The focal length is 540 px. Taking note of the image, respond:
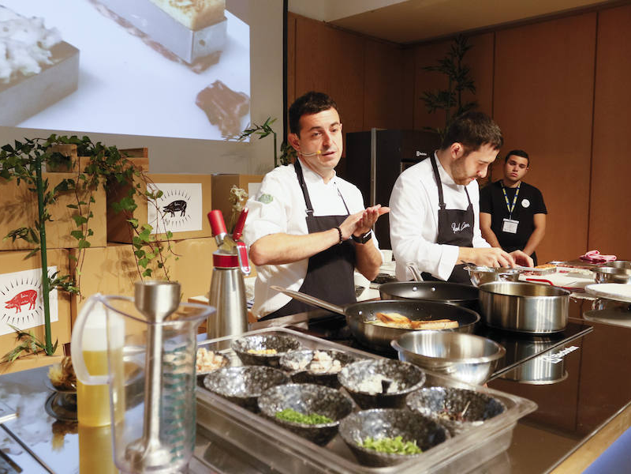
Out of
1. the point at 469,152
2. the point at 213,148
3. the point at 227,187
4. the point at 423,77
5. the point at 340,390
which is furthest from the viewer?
the point at 423,77

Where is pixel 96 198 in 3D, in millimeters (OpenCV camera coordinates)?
(-1046, -183, 2560)

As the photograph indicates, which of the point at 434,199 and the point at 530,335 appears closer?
the point at 530,335

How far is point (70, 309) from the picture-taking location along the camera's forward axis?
8.30ft

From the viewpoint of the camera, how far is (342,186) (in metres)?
2.19

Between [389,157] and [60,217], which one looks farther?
[389,157]

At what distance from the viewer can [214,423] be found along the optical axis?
773mm

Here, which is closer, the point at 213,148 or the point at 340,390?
the point at 340,390

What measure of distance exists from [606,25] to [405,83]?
2.13 m

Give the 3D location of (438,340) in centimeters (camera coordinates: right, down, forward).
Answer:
(24, 20, 106)

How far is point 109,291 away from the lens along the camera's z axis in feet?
8.57

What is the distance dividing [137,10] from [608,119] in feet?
13.8

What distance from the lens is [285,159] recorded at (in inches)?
177

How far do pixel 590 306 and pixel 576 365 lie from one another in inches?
27.7

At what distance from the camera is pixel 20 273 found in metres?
2.28

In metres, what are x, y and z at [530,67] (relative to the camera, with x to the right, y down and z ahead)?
(2.16, -1.70, 5.51)

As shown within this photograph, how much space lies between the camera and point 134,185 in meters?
2.69

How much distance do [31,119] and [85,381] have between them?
2.90 meters

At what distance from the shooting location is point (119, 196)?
108 inches

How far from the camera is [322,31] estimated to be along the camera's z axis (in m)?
5.46

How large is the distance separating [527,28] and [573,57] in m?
0.56

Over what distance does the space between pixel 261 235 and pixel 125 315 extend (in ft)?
3.96

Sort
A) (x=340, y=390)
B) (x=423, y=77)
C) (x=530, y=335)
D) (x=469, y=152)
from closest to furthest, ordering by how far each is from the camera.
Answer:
(x=340, y=390), (x=530, y=335), (x=469, y=152), (x=423, y=77)
